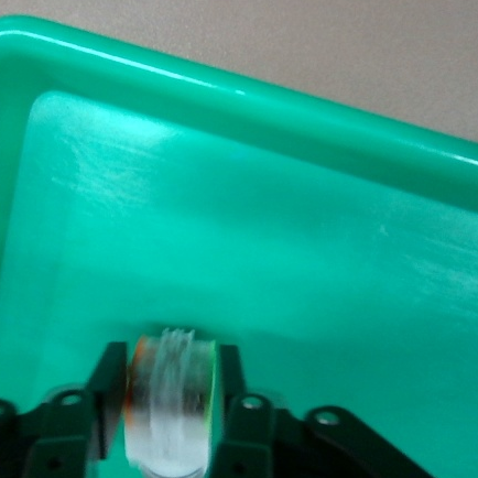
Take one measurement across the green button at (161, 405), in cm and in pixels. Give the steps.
Real size ~ 2.9 cm
Endpoints: (126, 403), (212, 409)
Size in the image = sqrt((212 - 126)**2 + (409 - 403)**2) = 86 px
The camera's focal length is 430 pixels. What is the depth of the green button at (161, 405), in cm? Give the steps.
Distance from the camera = focal length * real size / size in the image = 430 * 2.9 / 86 = 14.5 cm
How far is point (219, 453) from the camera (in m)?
0.089
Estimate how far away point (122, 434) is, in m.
0.191
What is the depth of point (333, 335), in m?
0.174
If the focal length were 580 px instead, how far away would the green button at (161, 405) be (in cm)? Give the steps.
Distance from the camera = focal length * real size / size in the image = 580 * 2.9 / 86 = 19.6 cm
